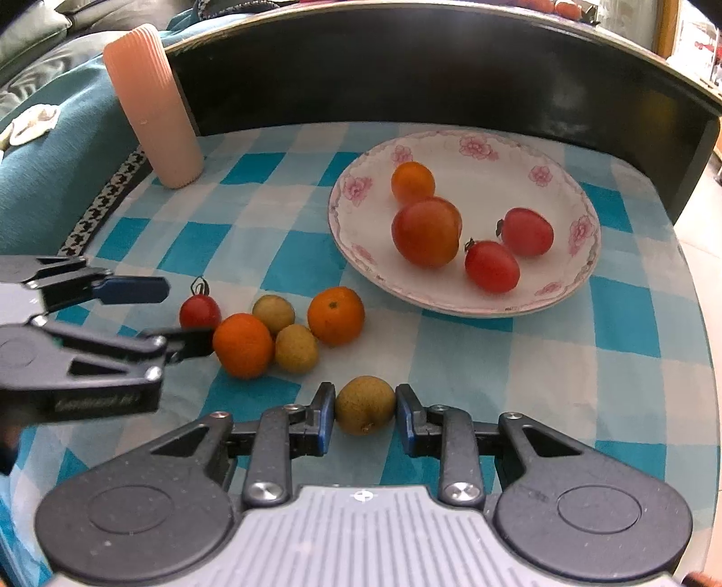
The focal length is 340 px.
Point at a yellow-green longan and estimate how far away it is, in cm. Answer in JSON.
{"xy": [364, 405], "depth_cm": 13.1}
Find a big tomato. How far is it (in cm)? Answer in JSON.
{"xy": [427, 231], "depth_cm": 18.2}
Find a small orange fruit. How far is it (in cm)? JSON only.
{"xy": [412, 182], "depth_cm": 21.7}
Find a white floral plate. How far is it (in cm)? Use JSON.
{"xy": [564, 181], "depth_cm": 20.4}
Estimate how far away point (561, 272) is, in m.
0.178
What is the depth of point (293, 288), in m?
0.220
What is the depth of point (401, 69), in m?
0.254
